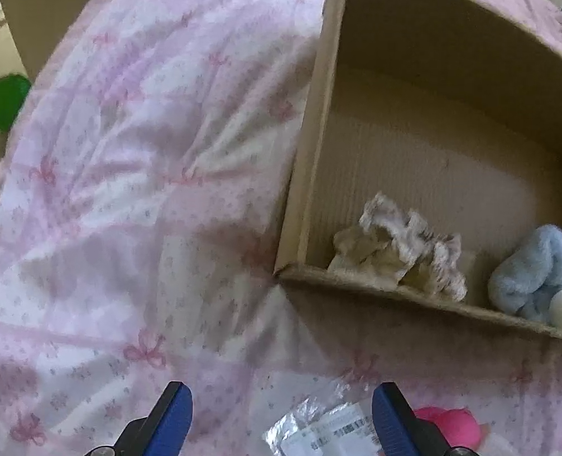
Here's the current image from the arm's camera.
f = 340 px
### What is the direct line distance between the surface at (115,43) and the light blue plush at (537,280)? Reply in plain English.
Just about 37.8 centimetres.

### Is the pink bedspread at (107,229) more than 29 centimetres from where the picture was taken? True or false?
false

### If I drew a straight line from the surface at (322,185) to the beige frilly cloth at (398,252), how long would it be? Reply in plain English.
It's about 8.4 centimetres.

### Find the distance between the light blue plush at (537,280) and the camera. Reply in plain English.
Depth: 18.8 centimetres.

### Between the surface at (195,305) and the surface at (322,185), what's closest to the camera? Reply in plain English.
The surface at (195,305) is nearer.

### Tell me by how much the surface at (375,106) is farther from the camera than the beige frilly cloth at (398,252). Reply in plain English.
8.5 centimetres, approximately.

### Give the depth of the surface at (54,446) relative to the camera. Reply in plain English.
About 12.8 centimetres.

